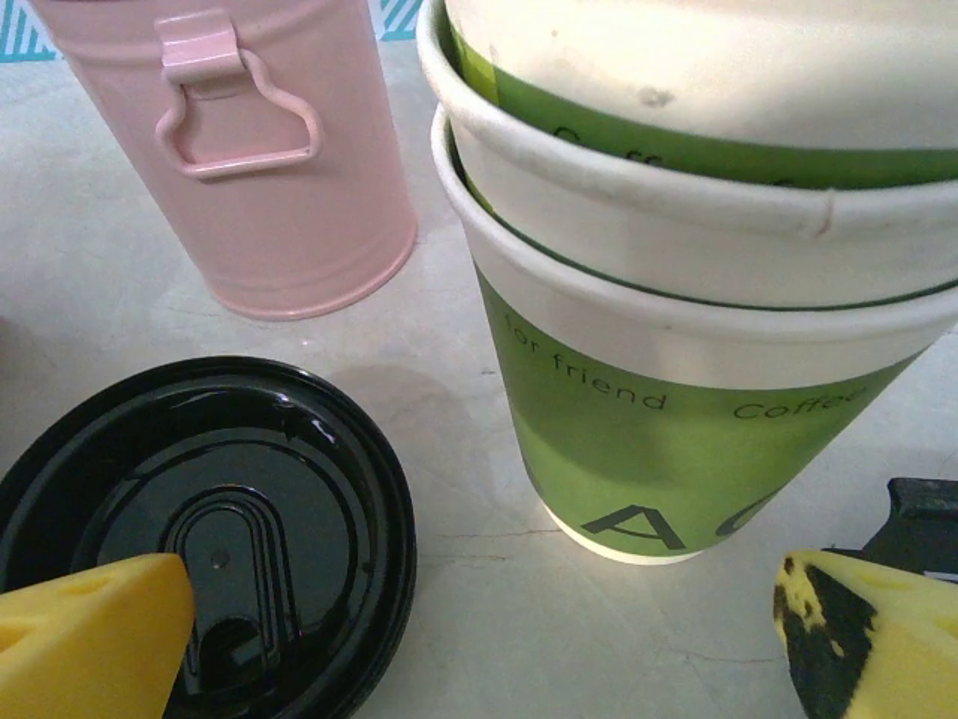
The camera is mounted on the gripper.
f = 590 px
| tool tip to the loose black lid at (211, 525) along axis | 42 millimeters. |
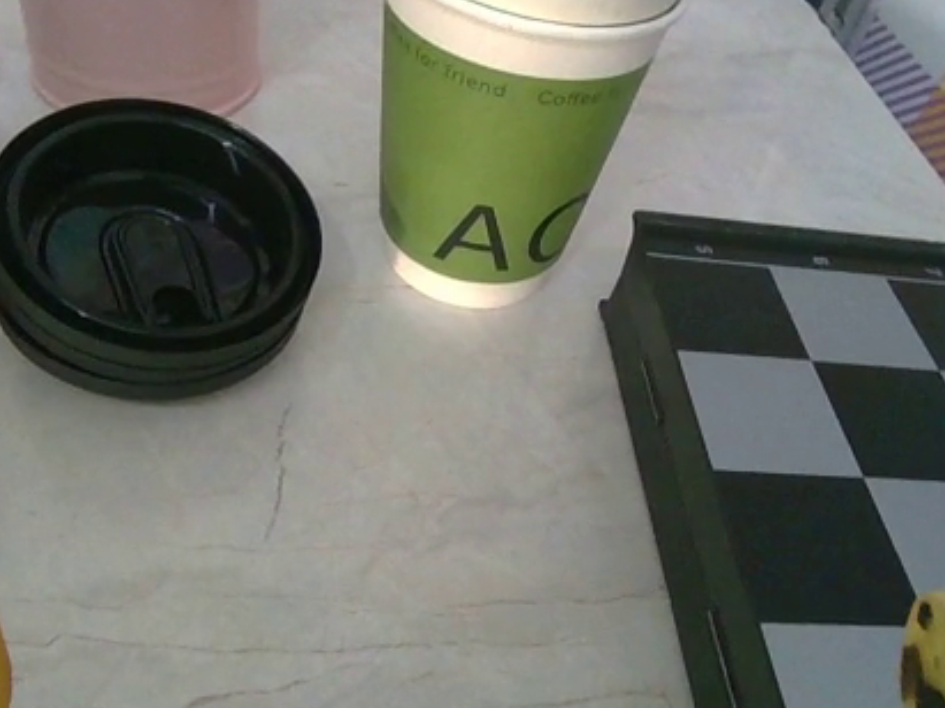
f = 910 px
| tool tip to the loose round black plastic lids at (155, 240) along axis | 177 millimeters. |
